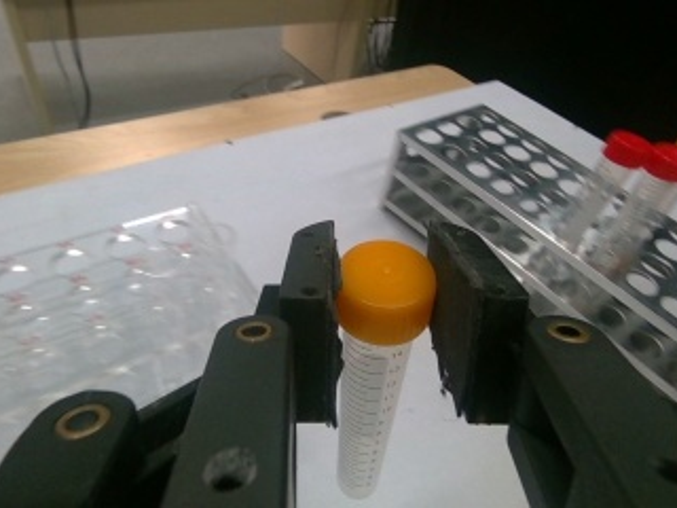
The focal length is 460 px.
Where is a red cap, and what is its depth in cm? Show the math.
Position in the image: (629, 149)
Edge pixels: (607, 139), (647, 159)
Span in the image = √((647 − 607)² + (159 − 139)²) = 45 px
True span ≈ 2.1 cm
Depth = focal length × true span / span in the image = 460 × 2.1 / 45 = 21.5 cm
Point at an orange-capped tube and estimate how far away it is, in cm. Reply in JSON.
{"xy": [386, 299], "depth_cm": 9.2}
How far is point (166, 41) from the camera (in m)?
2.13
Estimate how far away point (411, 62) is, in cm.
147.7
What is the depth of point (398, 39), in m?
1.47
